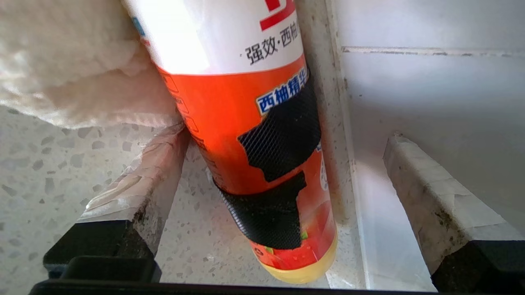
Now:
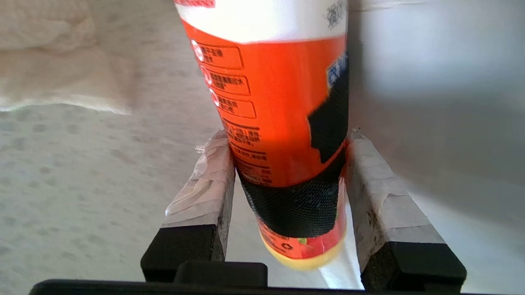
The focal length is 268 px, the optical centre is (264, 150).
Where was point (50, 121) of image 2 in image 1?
[108, 138]
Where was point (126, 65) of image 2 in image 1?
hidden
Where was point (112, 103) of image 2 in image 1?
[168, 121]
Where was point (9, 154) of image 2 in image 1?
[66, 171]
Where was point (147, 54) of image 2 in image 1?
hidden
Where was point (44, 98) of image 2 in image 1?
[109, 117]
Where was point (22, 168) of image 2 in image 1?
[77, 185]
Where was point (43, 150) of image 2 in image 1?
[98, 167]
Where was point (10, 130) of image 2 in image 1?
[71, 146]
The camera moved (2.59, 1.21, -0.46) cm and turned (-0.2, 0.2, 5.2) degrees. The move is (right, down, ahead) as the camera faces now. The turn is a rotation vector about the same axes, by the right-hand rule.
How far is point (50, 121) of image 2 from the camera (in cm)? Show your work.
Same point in image 1: (108, 138)
Lens distortion: small
Corrected for the turn = (108, 138) rotated by (0.2, -0.2, -5.2) degrees = (106, 151)
Disparity in x = 106 − 50 = 56 px
Pixels from centre = 106 − 264 = -158 px
Depth = (focal length × move right − pixels from centre × move ahead) / disparity = (268 × 2.59 − (-158) × (-0.46)) / 56 = (694.12 − 72.68) / 56 = 621.44 / 56 = 11.1 cm
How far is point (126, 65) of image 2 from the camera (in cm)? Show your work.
Same point in image 1: hidden, so can't triangulate
Depth by eye ≈ 12.1 cm
